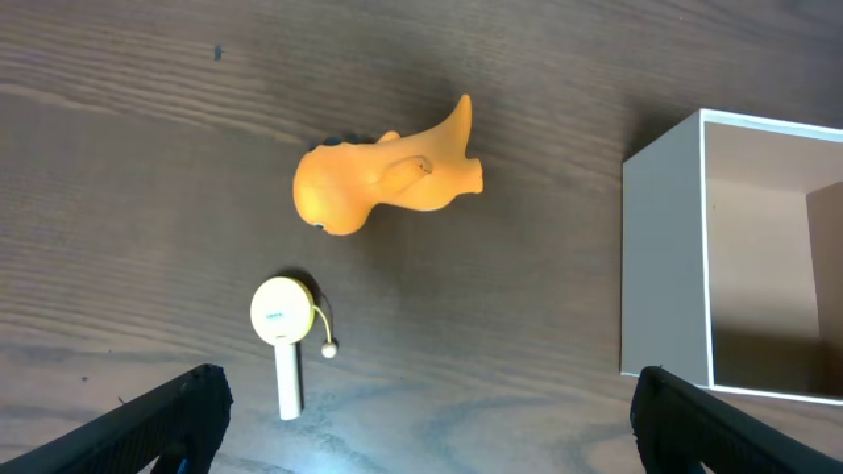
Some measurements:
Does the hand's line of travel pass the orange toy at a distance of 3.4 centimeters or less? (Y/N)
Y.
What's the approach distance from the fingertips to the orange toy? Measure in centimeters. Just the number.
20.7
